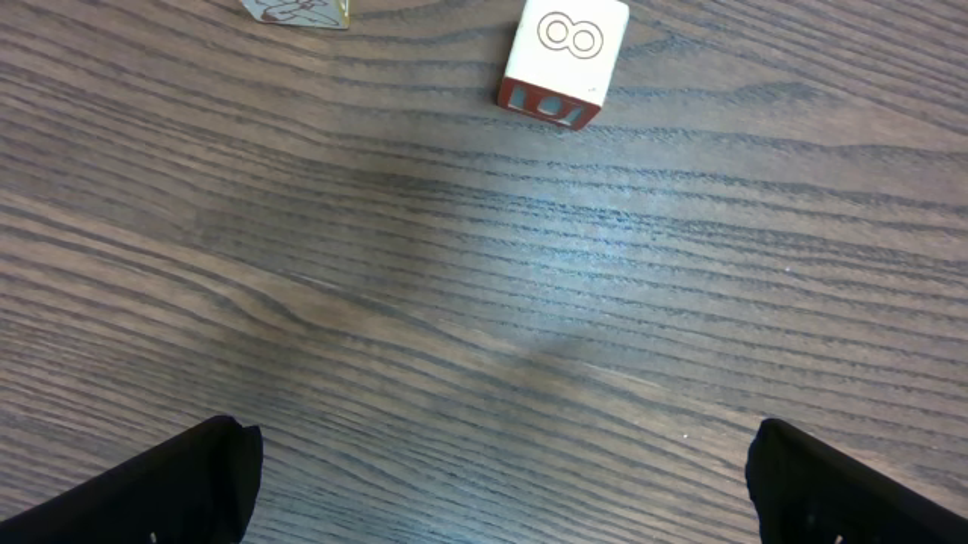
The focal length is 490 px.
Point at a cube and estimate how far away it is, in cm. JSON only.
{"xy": [569, 35], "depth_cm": 14.2}
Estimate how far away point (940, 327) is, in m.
0.182
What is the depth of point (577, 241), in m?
0.174
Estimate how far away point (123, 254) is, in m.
0.165
